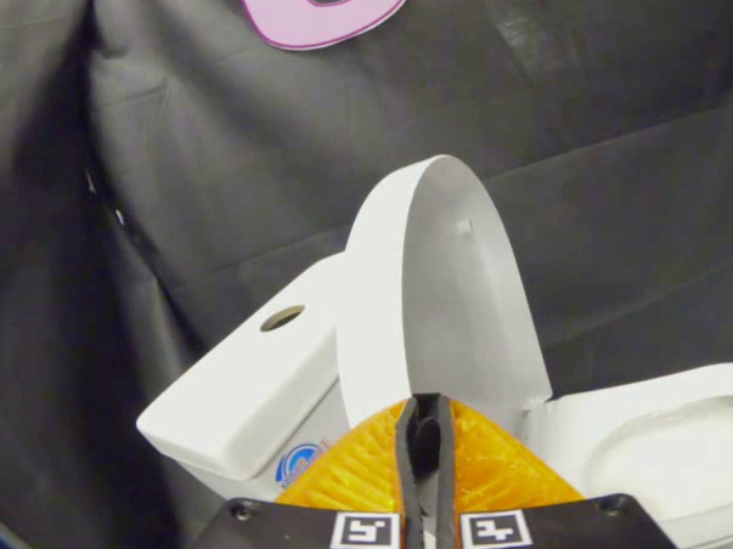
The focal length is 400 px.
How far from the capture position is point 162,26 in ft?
1.634

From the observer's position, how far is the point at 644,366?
2.208 feet

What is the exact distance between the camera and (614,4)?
0.428 metres

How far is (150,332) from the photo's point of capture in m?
0.548

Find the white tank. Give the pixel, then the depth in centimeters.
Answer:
(244, 391), 24.2 centimeters

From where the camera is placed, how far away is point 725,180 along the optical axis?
535mm

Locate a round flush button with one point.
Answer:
(282,317)

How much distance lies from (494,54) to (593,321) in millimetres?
571

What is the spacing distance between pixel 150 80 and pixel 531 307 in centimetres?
81.1

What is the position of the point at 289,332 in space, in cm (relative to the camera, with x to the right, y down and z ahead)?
(-6.3, 5.3, 31.5)

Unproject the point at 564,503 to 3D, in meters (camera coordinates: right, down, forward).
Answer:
(0.040, 0.059, 0.066)

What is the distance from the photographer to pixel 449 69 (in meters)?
0.521

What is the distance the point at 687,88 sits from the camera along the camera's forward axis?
0.480 meters

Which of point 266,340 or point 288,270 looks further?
point 288,270

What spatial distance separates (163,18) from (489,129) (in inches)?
24.66

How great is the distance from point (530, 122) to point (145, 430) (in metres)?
0.661

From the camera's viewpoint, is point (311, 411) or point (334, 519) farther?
point (311, 411)

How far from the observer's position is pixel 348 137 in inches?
22.52

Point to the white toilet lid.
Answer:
(427, 284)

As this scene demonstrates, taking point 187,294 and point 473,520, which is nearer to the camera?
point 473,520
